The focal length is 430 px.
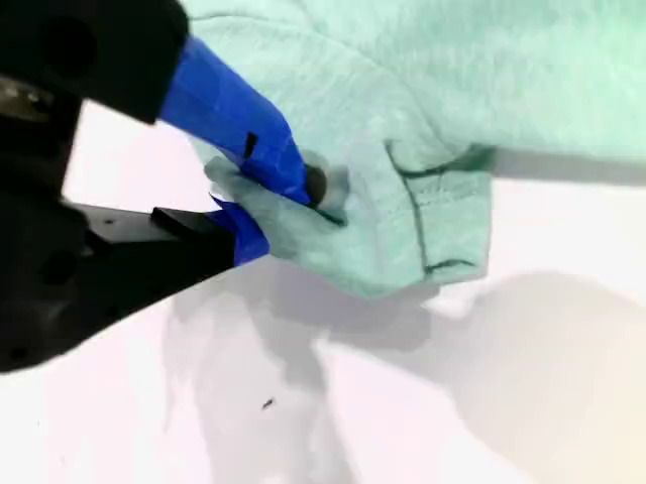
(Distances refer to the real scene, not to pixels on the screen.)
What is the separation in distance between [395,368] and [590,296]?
42 mm

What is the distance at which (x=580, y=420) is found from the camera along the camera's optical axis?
0.073 metres

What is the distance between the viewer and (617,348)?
0.231 ft

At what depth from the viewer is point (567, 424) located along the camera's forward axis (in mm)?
74

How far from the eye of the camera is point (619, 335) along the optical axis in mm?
70

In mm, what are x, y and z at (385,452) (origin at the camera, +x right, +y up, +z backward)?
(8, -52, -95)

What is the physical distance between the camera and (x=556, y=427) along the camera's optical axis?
0.075 m

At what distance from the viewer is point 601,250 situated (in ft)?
0.233

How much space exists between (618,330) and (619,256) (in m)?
0.013

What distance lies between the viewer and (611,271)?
7.0cm

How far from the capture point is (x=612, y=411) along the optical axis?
7.1 centimetres

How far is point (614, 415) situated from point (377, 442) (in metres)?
0.047

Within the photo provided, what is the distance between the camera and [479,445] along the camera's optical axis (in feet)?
0.272

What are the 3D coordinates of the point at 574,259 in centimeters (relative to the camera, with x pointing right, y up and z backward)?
(3.8, -0.5, -7.3)

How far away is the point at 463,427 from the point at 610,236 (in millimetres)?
47

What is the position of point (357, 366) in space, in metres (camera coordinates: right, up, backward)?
(0.003, -0.034, -0.099)

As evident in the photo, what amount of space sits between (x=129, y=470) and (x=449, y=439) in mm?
124
